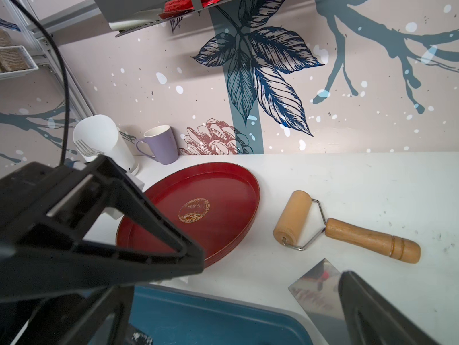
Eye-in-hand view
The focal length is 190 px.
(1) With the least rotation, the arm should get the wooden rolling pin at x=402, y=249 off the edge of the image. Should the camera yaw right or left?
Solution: Left
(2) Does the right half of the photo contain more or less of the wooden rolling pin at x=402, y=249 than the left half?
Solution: More
